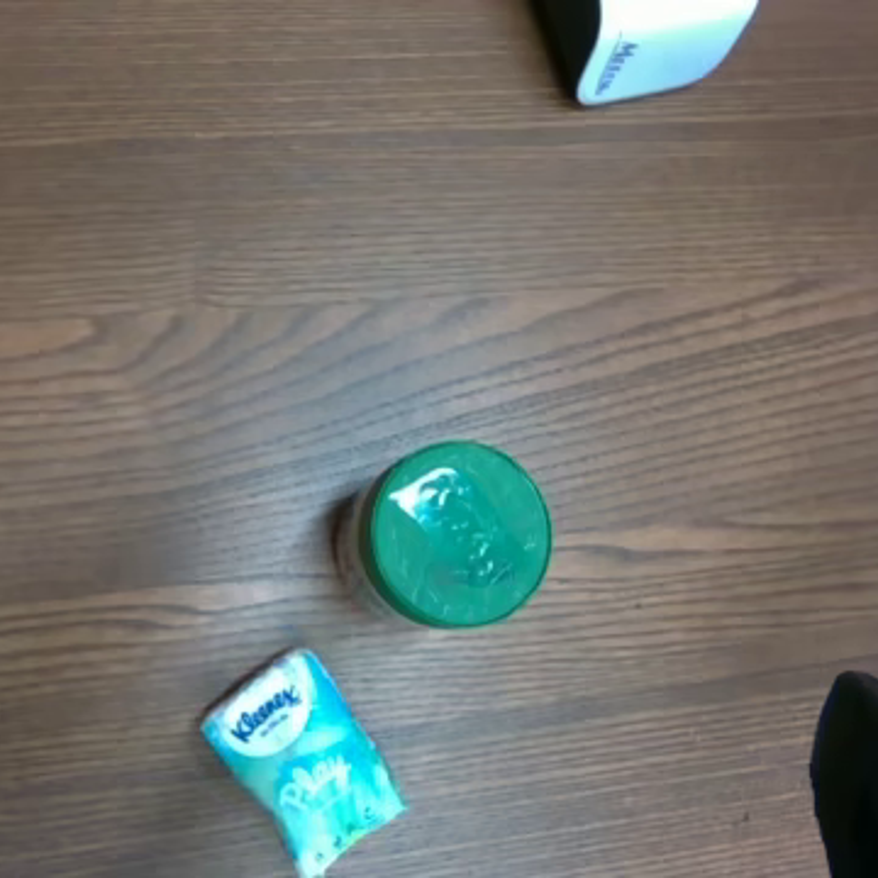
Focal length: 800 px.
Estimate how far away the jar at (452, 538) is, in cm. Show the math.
True span ≈ 6.9 cm
Edges: (382, 609), (521, 469)
Apparent span = sqrt((521 - 382)^2 + (609 - 469)^2) = 197 px
Distance = focal length * true span / apparent span = 800 * 6.9 / 197 = 28.0 cm
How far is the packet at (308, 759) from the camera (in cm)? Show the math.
True span ≈ 4.6 cm
Edges: (255, 796), (358, 726)
Apparent span = sqrt((358 - 255)^2 + (796 - 726)^2) = 125 px
Distance = focal length * true span / apparent span = 800 * 4.6 / 125 = 29.4 cm
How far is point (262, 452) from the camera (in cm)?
35.5
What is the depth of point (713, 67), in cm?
41.3
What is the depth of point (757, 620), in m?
0.38
